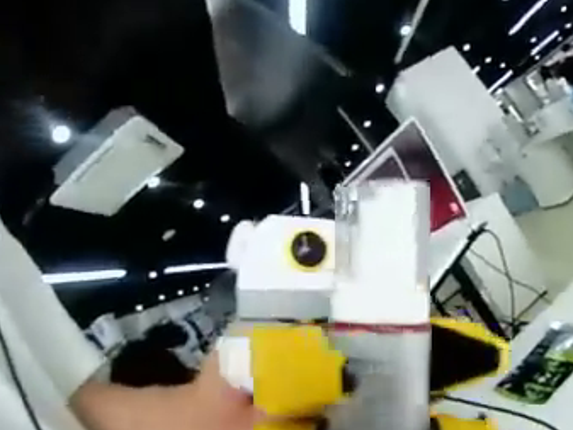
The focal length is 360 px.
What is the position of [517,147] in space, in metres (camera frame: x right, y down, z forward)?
(2.562, -0.864, 3.403)

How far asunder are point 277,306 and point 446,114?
188.00 inches

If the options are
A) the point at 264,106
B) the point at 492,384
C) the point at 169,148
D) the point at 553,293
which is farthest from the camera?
the point at 169,148

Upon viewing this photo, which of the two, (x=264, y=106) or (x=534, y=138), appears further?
(x=534, y=138)

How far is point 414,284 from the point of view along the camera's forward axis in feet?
0.322

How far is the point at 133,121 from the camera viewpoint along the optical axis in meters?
2.312

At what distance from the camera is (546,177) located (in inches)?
121.22

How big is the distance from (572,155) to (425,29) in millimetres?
2487

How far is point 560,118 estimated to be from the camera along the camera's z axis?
265.3 centimetres

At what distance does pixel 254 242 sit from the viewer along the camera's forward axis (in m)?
0.207

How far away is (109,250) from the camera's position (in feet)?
14.769

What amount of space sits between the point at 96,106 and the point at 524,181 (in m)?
4.383

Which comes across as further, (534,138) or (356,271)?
(534,138)

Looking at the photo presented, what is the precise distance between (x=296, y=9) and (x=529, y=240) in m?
2.950

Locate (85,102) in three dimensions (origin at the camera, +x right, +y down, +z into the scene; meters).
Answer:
(-1.515, -0.843, 2.240)

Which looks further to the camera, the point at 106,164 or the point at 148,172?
the point at 148,172

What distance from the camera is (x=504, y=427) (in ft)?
1.028

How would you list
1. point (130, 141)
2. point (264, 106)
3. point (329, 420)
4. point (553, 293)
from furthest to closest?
1. point (130, 141)
2. point (553, 293)
3. point (264, 106)
4. point (329, 420)

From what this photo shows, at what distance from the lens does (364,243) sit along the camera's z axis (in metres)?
0.105

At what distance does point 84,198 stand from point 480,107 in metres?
4.690

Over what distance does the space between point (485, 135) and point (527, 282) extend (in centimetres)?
296.5

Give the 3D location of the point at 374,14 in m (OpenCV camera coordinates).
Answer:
(0.810, -2.197, 3.345)

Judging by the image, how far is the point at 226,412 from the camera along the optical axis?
0.664ft
